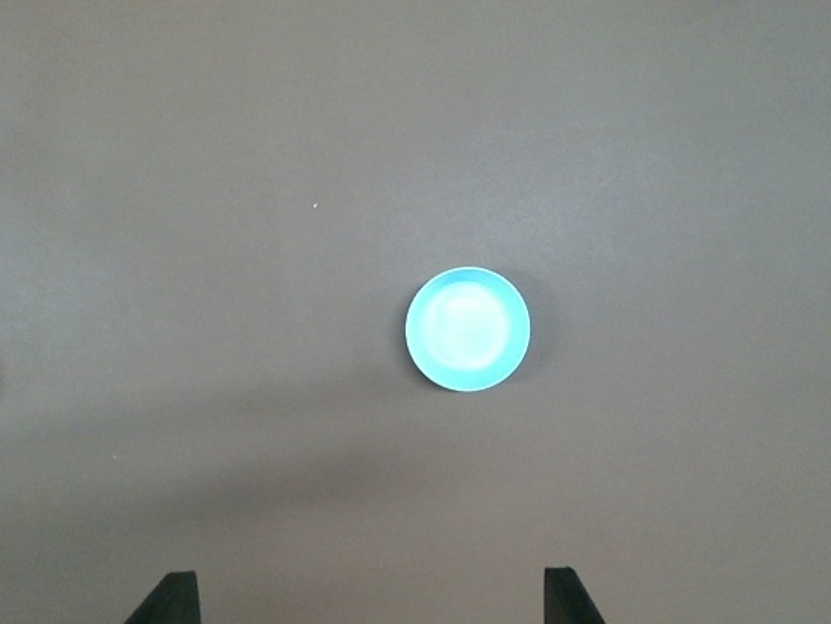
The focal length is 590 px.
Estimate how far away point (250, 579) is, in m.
0.645
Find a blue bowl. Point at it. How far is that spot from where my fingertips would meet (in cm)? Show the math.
Where the fingertips would meet: at (372, 579), depth: about 16.4 cm
Blue bowl: at (469, 326), depth: about 59.0 cm
Forward = object depth - fingertip depth = 59.0 - 16.4 = 42.6 cm
Right of the fingertips: about 7.0 cm
Down from the fingertips: about -9.9 cm
Straight-line distance = sqrt(forward^2 + right^2 + down^2) = sqrt(42.6^2 + 7.0^2 + (-9.9)^2) = 44.3 cm
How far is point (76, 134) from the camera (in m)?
0.587
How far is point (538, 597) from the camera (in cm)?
63.7
